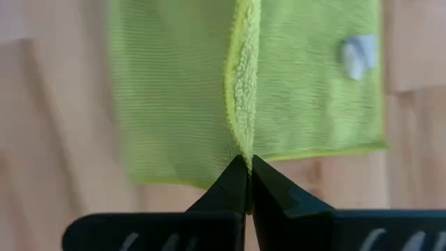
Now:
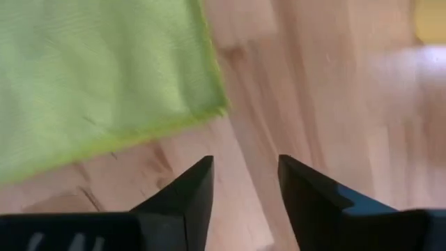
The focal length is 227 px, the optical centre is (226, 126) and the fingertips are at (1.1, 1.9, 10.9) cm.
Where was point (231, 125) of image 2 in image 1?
[385, 159]
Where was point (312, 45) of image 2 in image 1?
out of view
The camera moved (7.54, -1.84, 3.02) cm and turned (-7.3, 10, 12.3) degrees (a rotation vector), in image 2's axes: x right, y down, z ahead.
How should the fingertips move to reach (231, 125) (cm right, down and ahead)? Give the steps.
Match in image 1: (385, 159)
Lens distortion: small
Without the rotation = (385, 159) rotated by (7.3, -10, -12.3) degrees = (332, 101)
Parallax in x = 332 - 231 = 101 px
Pixels from centre = 332 - 226 = 106 px
Depth = (focal length * move right - pixels from centre * move ahead) / parallax = (227 * 7.54 - 106 * 3.02) / 101 = (1711.58 - 320.12) / 101 = 1391.46 / 101 = 13.8 cm
Right of the camera = (x - centre x) * depth / focal length = (231 - 226) * 13.8 / 227 = 0.3 cm
Down from the camera = (y - centre y) * depth / focal length = (125 - 126) * 13.8 / 227 = -0.1 cm
From the fingertips = (right, down, depth) - fingertips = (0.3, -0.1, 13.8) - (1.1, 1.9, 10.9) = (-0.8, -2.0, 2.9) cm
Is that point where the fingertips would close? no
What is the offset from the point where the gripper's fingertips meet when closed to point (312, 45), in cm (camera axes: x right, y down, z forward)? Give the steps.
Match in image 1: out of view, so can't triangulate
Depth by eye: about 13.4 cm
Right of the camera = (x - centre x) * depth / focal length = (312 - 226) * 13.4 / 227 = 5.1 cm
Down from the camera = (y - centre y) * depth / focal length = (45 - 126) * 13.4 / 227 = -4.8 cm
From the fingertips = (right, down, depth) - fingertips = (5.1, -4.8, 13.4) - (1.1, 1.9, 10.9) = (4.0, -6.7, 2.5) cm
Is that point where the fingertips would close? no
